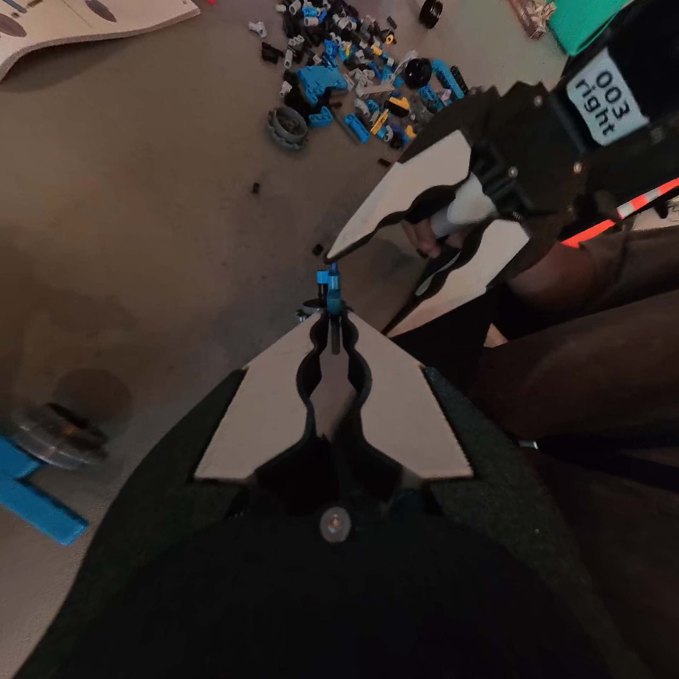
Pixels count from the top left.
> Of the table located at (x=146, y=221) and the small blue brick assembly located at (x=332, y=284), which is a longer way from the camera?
table
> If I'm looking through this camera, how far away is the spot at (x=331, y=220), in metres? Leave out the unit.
0.270
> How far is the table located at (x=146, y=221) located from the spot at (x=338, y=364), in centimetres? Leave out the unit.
16.8
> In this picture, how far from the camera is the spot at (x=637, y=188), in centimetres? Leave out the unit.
95.0
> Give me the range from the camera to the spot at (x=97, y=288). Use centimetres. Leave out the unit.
16.7
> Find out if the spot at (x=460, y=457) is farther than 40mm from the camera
yes
